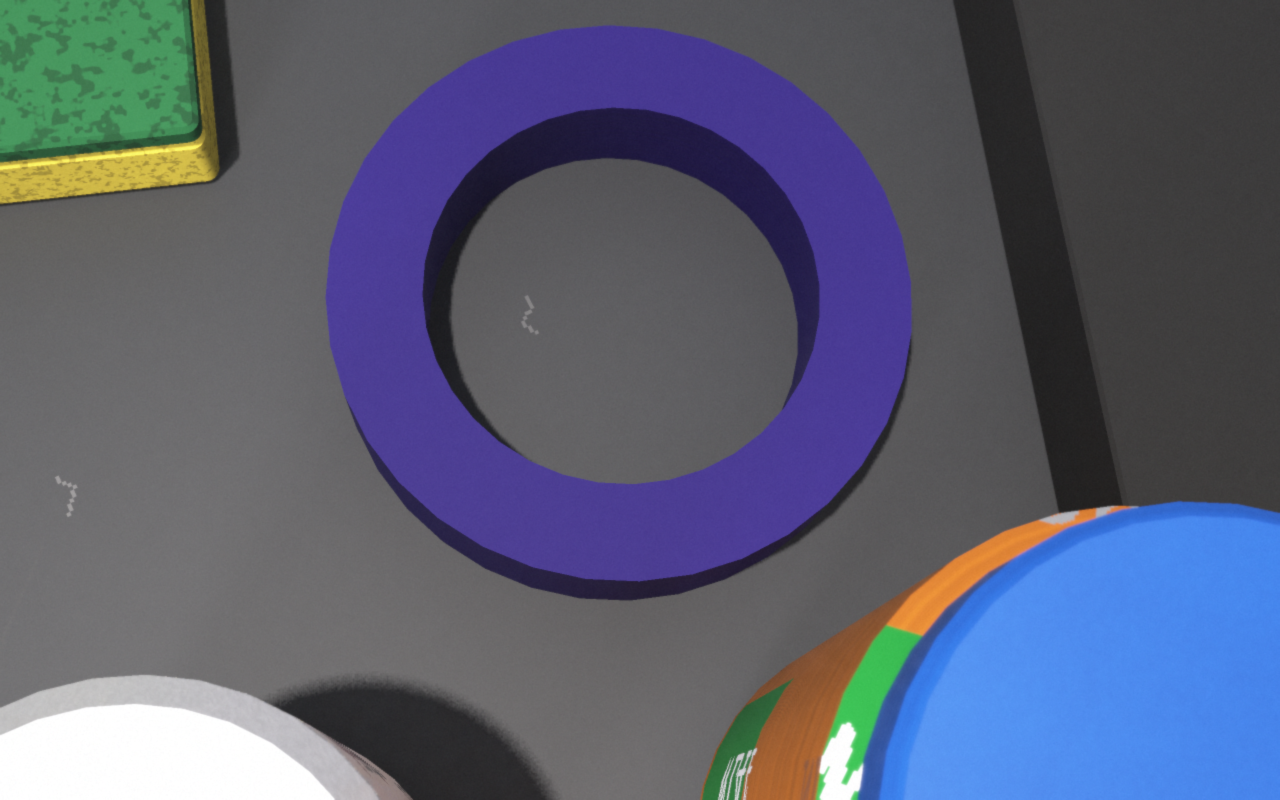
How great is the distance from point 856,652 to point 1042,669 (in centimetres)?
3.2

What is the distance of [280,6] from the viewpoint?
33.7 centimetres

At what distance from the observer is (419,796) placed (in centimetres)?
29.6

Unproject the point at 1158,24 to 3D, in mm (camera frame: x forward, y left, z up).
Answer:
(315, -104, 75)

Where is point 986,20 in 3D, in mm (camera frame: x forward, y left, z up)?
(331, -73, 80)

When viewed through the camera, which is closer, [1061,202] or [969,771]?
[969,771]

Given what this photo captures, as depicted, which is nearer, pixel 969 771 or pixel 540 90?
pixel 969 771

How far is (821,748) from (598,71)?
6.68 inches

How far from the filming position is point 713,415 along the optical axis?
0.321m

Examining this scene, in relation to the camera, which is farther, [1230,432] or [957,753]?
[1230,432]

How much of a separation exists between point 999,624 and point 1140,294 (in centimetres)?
15.1

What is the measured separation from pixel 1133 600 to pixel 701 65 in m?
0.176

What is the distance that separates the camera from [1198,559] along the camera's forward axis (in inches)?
6.70

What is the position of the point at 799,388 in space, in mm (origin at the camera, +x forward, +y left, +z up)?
(298, -30, 2)

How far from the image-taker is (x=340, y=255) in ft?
0.978

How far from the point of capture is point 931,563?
1.036 ft

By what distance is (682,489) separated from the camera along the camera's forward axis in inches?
11.46

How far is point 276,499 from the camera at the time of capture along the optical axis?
30.9 centimetres

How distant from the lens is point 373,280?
29.7cm

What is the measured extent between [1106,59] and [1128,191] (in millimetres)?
28

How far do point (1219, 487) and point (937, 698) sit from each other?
148 mm
